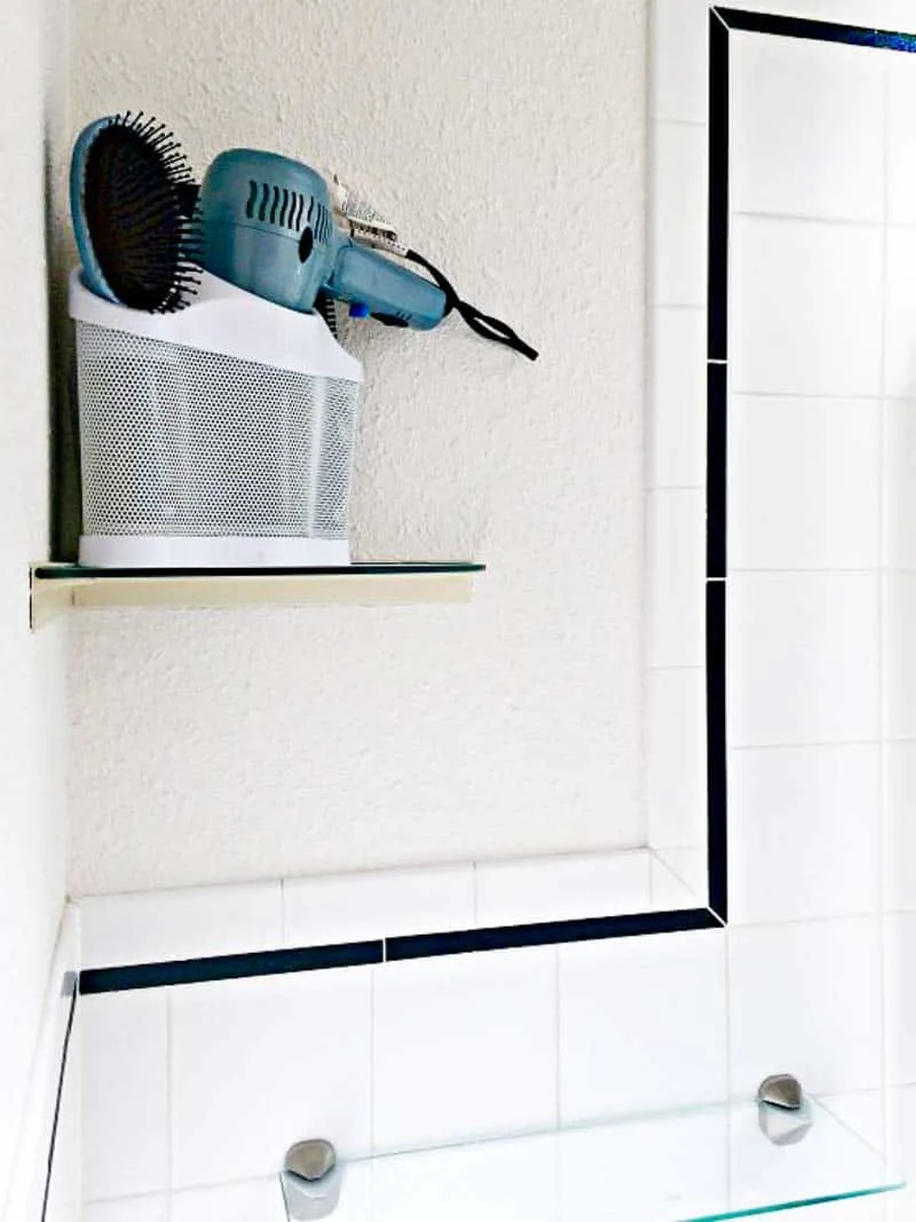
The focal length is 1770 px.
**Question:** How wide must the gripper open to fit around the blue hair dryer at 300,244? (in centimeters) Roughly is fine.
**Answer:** Roughly 8 cm.

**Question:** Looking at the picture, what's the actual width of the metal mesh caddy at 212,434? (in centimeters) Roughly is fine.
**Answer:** Around 20 cm across.

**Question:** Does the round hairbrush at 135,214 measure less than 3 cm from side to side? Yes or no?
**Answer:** no

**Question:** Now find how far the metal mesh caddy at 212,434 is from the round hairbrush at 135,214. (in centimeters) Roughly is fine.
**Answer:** The distance is about 14 cm.

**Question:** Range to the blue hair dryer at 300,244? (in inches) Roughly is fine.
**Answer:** Close to 45 in.

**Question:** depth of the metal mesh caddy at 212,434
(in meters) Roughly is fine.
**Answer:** Approximately 1.13 m.

